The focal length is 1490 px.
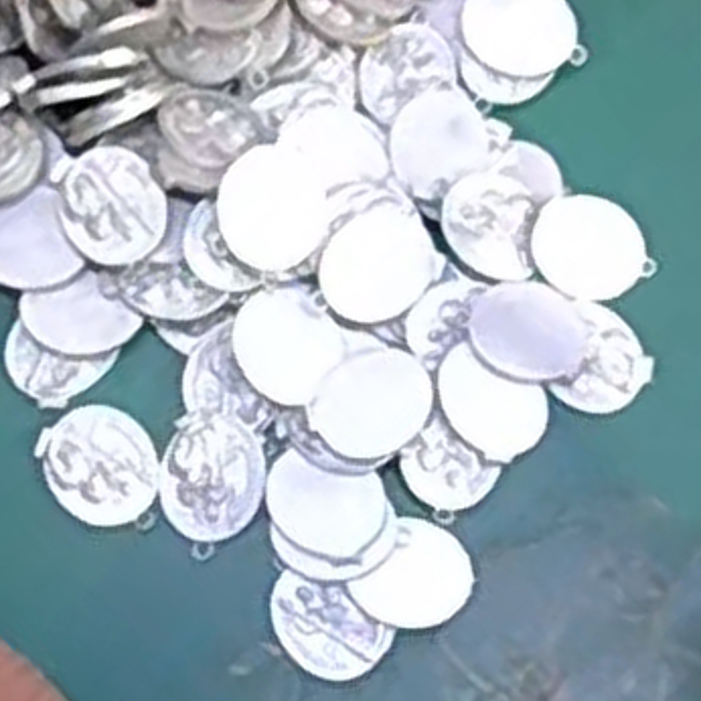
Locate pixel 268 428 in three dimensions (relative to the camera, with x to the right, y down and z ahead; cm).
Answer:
(-1.7, 1.6, 30.9)

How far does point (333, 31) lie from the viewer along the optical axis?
322 millimetres

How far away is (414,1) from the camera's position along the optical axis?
326 millimetres

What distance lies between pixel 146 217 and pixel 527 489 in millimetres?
96

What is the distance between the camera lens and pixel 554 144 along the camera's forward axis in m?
0.32

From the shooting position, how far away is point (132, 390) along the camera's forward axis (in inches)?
12.30

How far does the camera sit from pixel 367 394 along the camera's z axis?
0.30m

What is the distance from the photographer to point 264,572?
304 mm

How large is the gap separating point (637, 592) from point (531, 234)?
77mm

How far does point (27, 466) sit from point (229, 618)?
52 mm

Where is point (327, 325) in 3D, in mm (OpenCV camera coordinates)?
(-5, -5, 309)

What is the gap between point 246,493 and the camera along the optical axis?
0.31m

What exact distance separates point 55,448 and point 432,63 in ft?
0.38

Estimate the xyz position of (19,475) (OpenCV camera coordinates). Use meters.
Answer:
(-0.067, 0.025, 0.309)

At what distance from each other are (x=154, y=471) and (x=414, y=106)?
95 mm

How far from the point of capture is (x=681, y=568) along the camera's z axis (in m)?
0.30

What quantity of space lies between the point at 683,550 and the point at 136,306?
0.12 meters

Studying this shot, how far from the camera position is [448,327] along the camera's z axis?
309 millimetres
